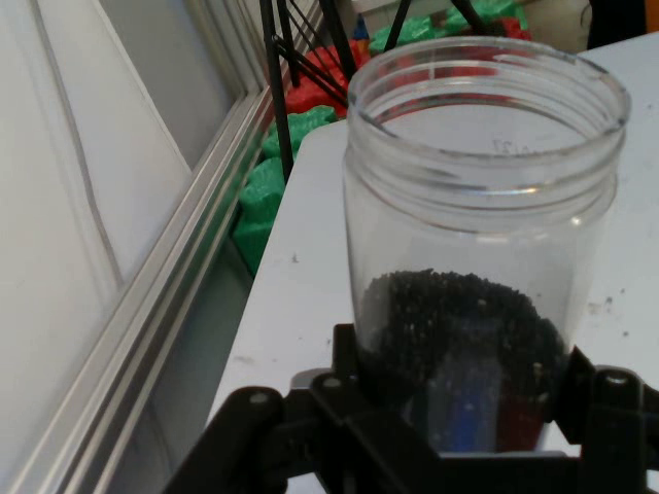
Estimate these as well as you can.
Check whether the distance from the camera to the surface at (37, 462) exceeds 30 inches.
1: Yes 2: No
2

depth from camera for the surface at (78, 403)
1: 5 inches 2: 13 inches 3: 8 inches 4: 22 inches
4

What's the z-distance of the surface at (332, 321) from the camera?
1: 13 inches 2: 20 inches
2

